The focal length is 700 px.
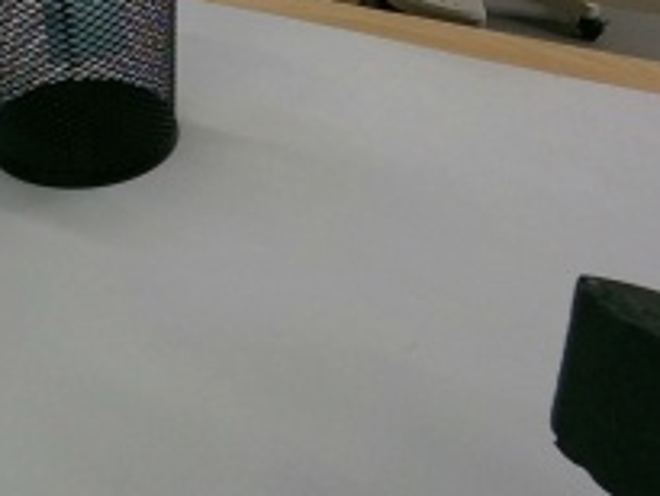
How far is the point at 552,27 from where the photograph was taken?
2.062 metres

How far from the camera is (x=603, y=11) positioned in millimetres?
2133

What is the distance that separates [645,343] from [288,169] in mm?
219

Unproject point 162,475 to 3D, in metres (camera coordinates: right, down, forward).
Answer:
(-0.043, 0.059, 0.175)

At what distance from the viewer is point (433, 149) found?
1.043 feet

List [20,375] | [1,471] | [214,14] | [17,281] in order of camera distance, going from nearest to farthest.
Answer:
[1,471]
[20,375]
[17,281]
[214,14]

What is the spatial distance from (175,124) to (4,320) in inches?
4.83

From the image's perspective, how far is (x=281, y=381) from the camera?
8.08 inches

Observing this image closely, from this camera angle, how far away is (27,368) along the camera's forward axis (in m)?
0.194

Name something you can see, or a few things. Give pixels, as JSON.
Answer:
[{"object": "mesh cup", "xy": [72, 30]}]

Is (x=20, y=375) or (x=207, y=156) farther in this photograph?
(x=207, y=156)

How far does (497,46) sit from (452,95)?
0.109 metres

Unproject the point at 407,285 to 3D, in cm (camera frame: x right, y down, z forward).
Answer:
(2.5, 1.3, 24.6)

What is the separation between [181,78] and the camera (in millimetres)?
348

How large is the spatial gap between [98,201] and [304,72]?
0.146 m

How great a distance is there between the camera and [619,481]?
9.1 cm

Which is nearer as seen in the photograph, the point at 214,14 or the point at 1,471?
the point at 1,471

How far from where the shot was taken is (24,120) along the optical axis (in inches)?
9.94
